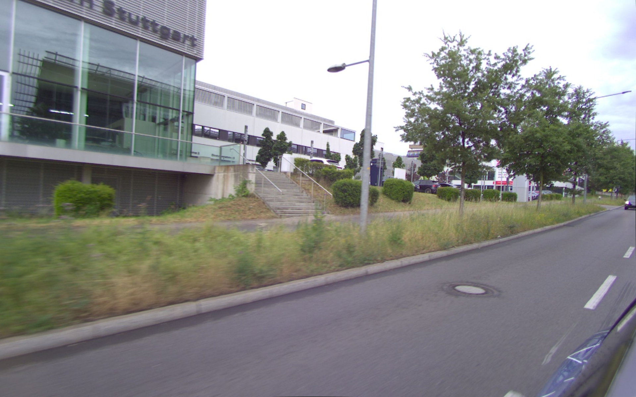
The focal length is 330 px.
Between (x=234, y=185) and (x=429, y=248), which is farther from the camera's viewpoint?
(x=234, y=185)

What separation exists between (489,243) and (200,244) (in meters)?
8.67

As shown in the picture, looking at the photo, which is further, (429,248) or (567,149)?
(567,149)

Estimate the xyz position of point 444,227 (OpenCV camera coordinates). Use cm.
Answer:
(417, 100, 1050)

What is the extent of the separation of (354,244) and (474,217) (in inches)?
290

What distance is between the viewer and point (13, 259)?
3939 mm

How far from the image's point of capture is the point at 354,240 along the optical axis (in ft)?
23.2

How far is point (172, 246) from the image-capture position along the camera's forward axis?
593cm

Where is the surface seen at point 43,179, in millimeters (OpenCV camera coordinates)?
(-12517, -681, 15256)

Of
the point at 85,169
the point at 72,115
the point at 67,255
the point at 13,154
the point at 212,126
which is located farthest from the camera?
the point at 212,126

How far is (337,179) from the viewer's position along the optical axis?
19.5 m

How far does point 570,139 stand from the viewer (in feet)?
63.2

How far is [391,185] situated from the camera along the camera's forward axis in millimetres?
22119

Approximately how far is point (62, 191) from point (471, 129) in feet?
51.9

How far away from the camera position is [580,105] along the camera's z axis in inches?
1186

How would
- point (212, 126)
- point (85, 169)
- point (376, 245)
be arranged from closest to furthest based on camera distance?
point (376, 245) < point (85, 169) < point (212, 126)

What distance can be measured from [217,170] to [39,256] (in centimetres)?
1280

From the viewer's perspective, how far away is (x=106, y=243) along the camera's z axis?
5.62 m

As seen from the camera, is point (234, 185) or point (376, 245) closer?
point (376, 245)

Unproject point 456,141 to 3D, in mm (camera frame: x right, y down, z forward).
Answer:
(6231, -2232, 14307)

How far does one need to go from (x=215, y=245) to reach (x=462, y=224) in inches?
339

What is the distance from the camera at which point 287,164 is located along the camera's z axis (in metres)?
18.8

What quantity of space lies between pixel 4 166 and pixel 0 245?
13651 millimetres
